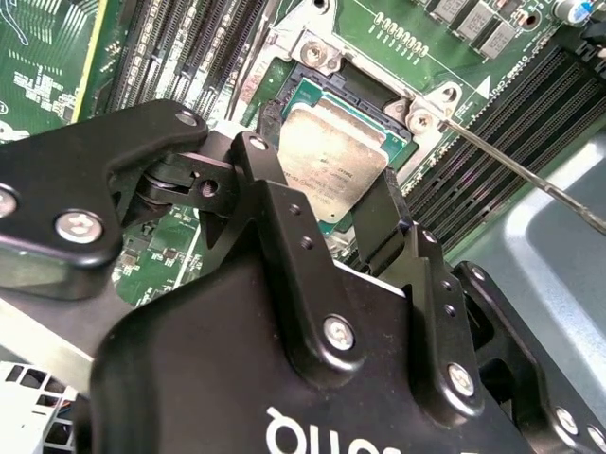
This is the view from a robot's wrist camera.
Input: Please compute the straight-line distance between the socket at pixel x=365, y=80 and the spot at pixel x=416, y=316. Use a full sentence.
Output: The distance of the socket at pixel x=365, y=80 from the spot at pixel x=416, y=316 is about 85 millimetres.
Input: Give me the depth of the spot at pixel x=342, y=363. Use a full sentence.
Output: From the viewpoint of this photo, the spot at pixel x=342, y=363 is 64 millimetres away.
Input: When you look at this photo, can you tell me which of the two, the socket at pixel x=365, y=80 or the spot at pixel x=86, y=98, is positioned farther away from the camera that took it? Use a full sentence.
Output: As for the socket at pixel x=365, y=80 and the spot at pixel x=86, y=98, the farther away is the socket at pixel x=365, y=80.
